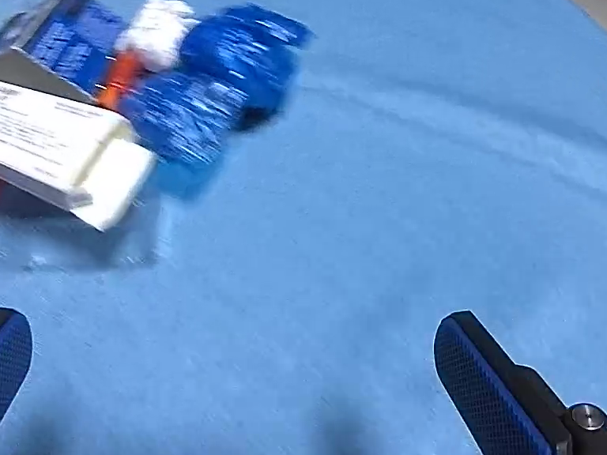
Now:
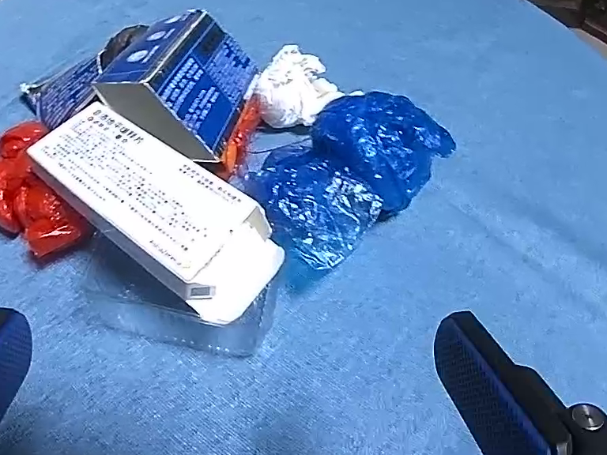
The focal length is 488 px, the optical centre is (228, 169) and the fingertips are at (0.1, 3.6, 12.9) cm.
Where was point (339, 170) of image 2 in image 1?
[196, 76]
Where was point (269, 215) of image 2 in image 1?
[136, 125]
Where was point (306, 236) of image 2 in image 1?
[174, 137]
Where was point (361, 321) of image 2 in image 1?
[247, 206]
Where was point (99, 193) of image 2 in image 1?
out of view
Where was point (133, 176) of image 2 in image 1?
[13, 121]
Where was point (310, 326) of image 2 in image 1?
[200, 221]
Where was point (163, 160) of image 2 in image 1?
[39, 104]
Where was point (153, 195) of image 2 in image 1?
[31, 131]
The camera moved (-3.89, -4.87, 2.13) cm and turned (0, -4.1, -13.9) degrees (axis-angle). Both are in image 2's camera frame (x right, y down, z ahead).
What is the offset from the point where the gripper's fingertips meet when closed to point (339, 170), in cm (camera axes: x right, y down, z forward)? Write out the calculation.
Match in image 1: (196, 76)
Lens distortion: small
With the camera's turn undone = (196, 76) rotated by (0, 4.1, 13.9) degrees = (254, 75)
Disparity in y = 75 - 170 = -95 px
Pixels from centre = 75 - 169 = -94 px
Depth = (focal length × move down - pixels from centre × move ahead) / disparity = (488 × (-4.87) - (-94) × 2.13) / (-95) = (-2376.56 - (-200.22)) / (-95) = -2176.34 / (-95) = 22.9 cm
Right of the camera = (x - centre x) × depth / focal length = (339 - 228) × 22.9 / 488 = 5.2 cm
Down from the camera = (y - centre y) × depth / focal length = (170 - 169) × 22.9 / 488 = 0.0 cm
From the fingertips = (right, down, depth) - fingertips = (5.2, 0.0, 22.9) - (0.1, 3.6, 12.9) = (5.1, -3.6, 10.0) cm
Between the fingers? no
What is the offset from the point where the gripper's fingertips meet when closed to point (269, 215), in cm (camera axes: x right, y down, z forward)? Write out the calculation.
Match in image 1: (136, 125)
Lens distortion: small
With the camera's turn undone = (136, 125) rotated by (0, 4.1, 13.9) degrees = (184, 109)
Disparity in y = 109 - 215 = -106 px
Pixels from centre = 109 - 169 = -60 px
Depth = (focal length × move down - pixels from centre × move ahead) / disparity = (488 × (-4.87) - (-60) × 2.13) / (-106) = (-2376.56 - (-127.8)) / (-106) = -2248.76 / (-106) = 21.2 cm
Right of the camera = (x - centre x) × depth / focal length = (269 - 228) × 21.2 / 488 = 1.8 cm
Down from the camera = (y - centre y) × depth / focal length = (215 - 169) × 21.2 / 488 = 2.0 cm
From the fingertips = (right, down, depth) - fingertips = (1.8, 2.0, 21.2) - (0.1, 3.6, 12.9) = (1.7, -1.6, 8.3) cm
Between the fingers? no
